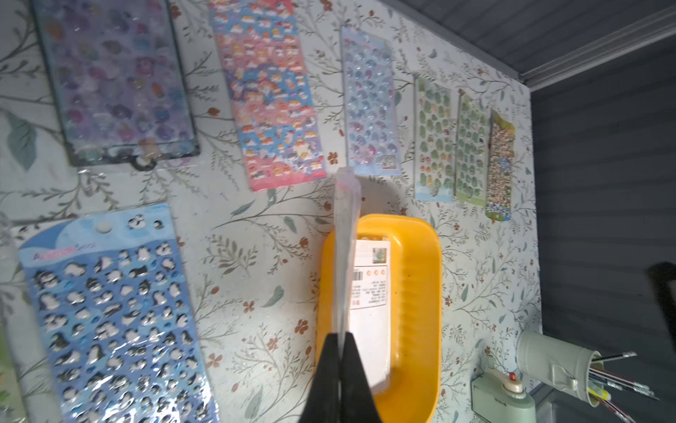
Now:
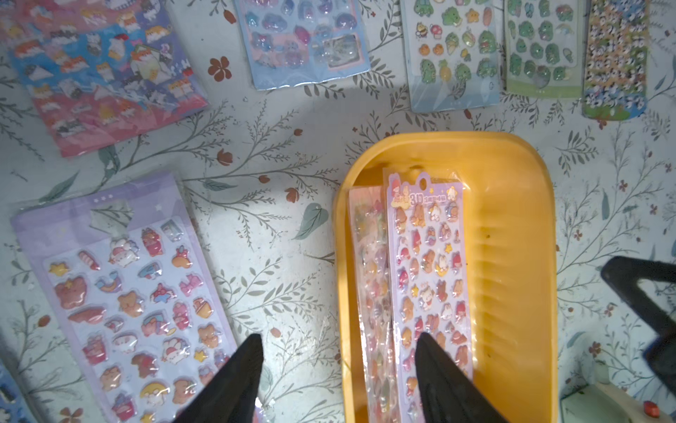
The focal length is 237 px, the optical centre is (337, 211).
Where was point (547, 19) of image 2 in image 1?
[472, 164]
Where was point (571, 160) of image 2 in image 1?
[480, 238]
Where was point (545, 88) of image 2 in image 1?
[471, 198]
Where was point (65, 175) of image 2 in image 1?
[247, 200]
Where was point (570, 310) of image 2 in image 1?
[477, 324]
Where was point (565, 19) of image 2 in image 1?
[479, 166]
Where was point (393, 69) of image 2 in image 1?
[408, 175]
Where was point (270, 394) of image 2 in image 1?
hidden
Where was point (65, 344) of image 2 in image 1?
[223, 307]
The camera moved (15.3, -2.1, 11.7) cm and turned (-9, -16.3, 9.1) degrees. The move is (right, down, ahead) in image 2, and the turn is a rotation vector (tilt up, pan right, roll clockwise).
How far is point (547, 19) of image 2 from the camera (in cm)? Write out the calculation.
Match in image 1: (472, 164)
Lens distortion: small, but non-square pixels can throw off triangulation
Depth by eye ≈ 24.4 cm
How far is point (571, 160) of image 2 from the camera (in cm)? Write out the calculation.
Match in image 1: (480, 238)
Lens distortion: small
Corrected for the turn = (480, 238) rotated by (9, 16.3, -9.1) degrees = (595, 167)
Parallax in x = 595 − 571 = 24 px
Pixels from centre = 595 − 337 = 258 px
Depth = (focal length × move right − pixels from centre × move ahead) ÷ parallax = (237 × 15.3 − 258 × 11.7) ÷ 24 = (3626.1 − 3018.6) ÷ 24 = 607.5 ÷ 24 = 25.3 cm
